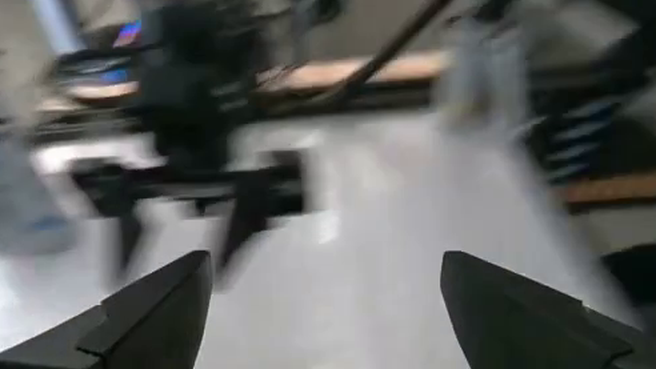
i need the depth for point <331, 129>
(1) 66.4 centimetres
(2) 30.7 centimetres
1
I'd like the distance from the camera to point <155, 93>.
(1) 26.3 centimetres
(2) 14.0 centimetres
1
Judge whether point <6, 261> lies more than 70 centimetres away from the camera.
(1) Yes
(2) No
2
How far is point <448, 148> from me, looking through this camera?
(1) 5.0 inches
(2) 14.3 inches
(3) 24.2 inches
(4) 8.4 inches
3
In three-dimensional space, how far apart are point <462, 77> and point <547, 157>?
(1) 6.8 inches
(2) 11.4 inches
2
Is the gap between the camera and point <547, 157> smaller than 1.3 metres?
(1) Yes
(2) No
1
